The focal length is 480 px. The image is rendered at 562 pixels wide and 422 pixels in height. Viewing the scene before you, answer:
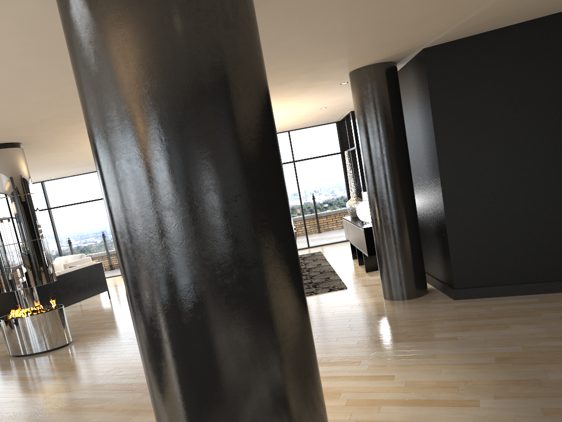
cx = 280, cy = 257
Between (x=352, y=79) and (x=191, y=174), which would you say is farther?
(x=352, y=79)

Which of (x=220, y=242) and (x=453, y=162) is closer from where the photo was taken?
(x=220, y=242)

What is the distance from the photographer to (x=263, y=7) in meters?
3.05

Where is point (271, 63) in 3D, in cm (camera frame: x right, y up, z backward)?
(-8, 181, -453)

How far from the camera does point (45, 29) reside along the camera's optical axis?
109 inches

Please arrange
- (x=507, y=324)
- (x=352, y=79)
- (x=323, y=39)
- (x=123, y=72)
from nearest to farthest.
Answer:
1. (x=123, y=72)
2. (x=323, y=39)
3. (x=507, y=324)
4. (x=352, y=79)

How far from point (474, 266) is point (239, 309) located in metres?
3.90

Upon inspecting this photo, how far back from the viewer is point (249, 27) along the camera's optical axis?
7.29 ft

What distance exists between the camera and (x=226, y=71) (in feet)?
6.93

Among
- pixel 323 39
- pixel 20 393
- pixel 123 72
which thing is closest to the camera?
pixel 123 72

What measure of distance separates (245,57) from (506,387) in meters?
2.73

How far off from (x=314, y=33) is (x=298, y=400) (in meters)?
2.86

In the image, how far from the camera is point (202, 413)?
2.22 meters

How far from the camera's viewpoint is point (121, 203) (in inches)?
82.7

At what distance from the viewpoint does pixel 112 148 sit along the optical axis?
2.06 metres

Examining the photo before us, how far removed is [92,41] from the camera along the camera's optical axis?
1.99 meters

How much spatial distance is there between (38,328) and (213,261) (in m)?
5.19

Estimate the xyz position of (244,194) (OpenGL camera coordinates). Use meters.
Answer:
(-0.16, 0.28, -2.18)

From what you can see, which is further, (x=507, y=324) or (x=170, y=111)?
(x=507, y=324)

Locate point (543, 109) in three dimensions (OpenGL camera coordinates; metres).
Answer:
(2.59, 1.46, -4.79)

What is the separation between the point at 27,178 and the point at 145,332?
504cm

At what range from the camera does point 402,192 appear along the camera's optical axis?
5617 mm

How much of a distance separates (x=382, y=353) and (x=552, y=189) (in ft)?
8.11
